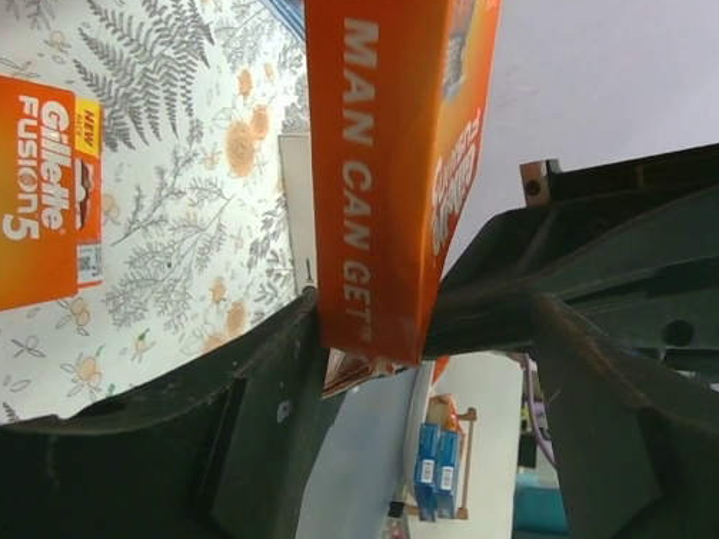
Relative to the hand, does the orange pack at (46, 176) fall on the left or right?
left
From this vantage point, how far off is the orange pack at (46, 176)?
around 25.6 cm
